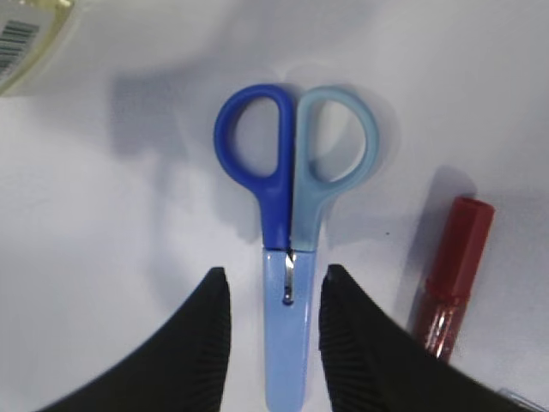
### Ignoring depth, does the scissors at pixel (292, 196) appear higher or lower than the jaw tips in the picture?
The scissors at pixel (292, 196) is higher in the picture.

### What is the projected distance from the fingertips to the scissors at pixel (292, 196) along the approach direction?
It's 2.6 centimetres.

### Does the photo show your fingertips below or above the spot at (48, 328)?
In the photo, the fingertips are above the spot at (48, 328).

